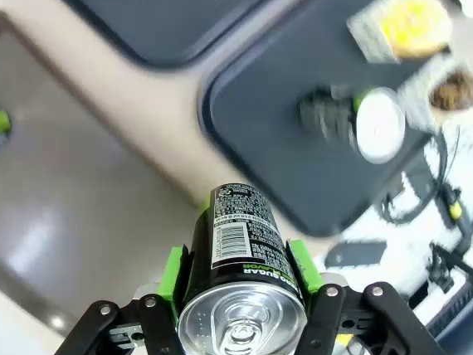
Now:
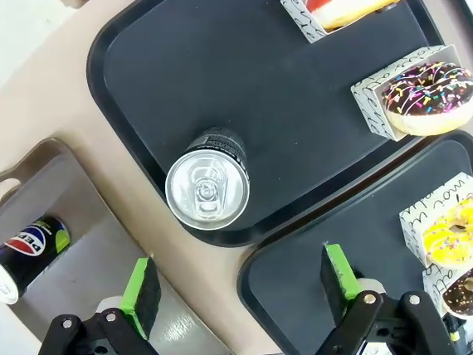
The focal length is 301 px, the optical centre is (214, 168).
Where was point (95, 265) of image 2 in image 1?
[39, 152]
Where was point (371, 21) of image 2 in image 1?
out of view
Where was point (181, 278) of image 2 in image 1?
[136, 138]
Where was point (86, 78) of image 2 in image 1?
out of view
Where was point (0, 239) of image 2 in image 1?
out of view
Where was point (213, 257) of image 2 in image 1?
[166, 99]
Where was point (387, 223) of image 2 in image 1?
[339, 36]
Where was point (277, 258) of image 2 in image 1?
[236, 85]
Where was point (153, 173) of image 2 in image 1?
[89, 17]
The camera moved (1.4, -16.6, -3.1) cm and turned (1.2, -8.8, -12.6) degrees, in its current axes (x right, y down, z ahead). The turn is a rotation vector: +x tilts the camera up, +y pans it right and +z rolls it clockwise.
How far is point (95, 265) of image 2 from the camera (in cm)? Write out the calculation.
Same point in image 1: (39, 152)
Lens distortion: too large to triangulate
Depth ≈ 34.0 cm
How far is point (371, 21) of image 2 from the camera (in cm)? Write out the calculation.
Same point in image 1: out of view, so can't triangulate
Depth ≈ 24.5 cm
